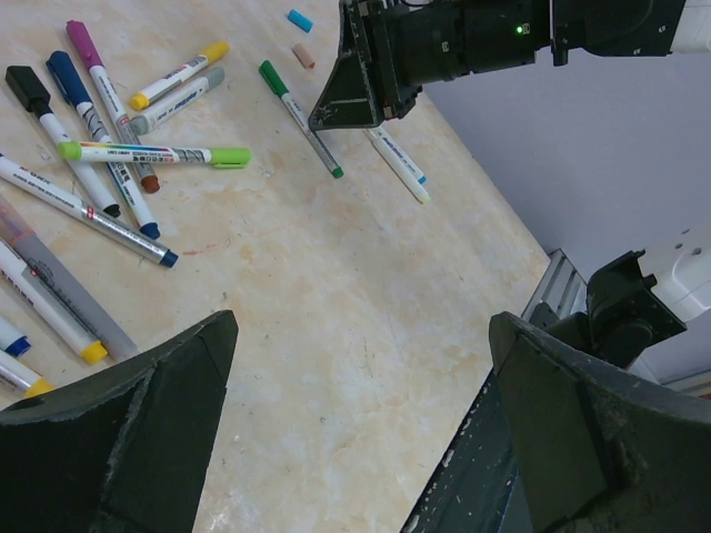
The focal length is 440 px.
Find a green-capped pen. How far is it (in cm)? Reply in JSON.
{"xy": [268, 71], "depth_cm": 42.8}
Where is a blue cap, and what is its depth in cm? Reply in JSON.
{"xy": [60, 66], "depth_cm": 27.3}
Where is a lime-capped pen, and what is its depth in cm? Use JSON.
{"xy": [92, 152], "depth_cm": 24.1}
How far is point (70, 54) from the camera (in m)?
0.29
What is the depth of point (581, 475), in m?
0.09
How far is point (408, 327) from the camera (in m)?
0.38
